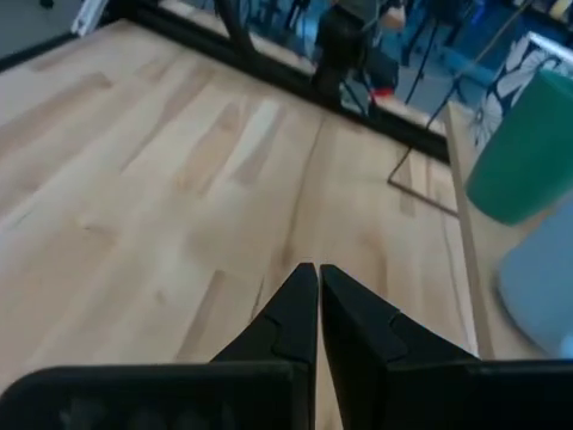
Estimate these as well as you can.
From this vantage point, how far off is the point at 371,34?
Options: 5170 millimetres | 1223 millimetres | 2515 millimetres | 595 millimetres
595 millimetres

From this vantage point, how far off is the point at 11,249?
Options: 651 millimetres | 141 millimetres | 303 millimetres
303 millimetres

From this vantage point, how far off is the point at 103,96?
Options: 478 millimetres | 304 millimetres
478 millimetres

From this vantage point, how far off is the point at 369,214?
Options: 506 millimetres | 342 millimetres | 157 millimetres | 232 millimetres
506 millimetres

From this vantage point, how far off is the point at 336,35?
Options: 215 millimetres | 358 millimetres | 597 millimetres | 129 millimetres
597 millimetres

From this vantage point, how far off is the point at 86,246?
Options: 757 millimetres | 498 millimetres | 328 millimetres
328 millimetres

